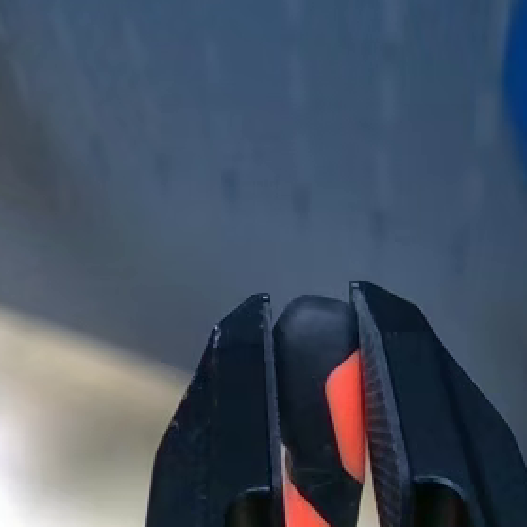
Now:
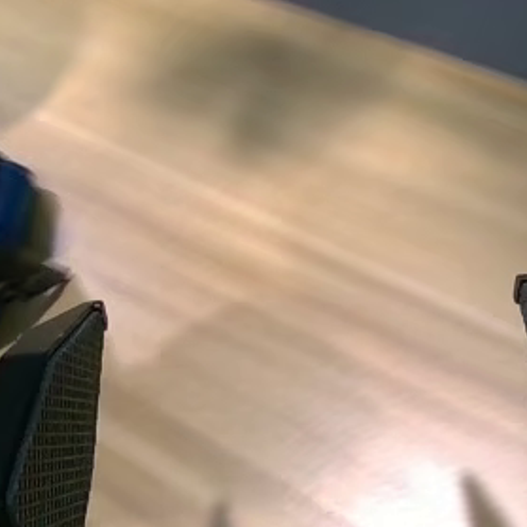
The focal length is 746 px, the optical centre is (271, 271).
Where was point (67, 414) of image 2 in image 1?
on the gripper
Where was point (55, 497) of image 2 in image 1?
on the gripper
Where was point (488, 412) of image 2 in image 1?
out of view
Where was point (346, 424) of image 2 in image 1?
out of view
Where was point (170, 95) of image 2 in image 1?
[79, 484]
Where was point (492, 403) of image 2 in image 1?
out of view
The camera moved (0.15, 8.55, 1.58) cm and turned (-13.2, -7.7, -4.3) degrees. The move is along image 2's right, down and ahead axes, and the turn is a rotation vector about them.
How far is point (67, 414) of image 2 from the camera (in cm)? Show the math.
Match in image 1: it moves with the camera, so can't triangulate
Estimated depth ≈ 10.4 cm
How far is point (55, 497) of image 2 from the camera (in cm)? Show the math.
Match in image 1: it moves with the camera, so can't triangulate
Estimated depth ≈ 9.6 cm
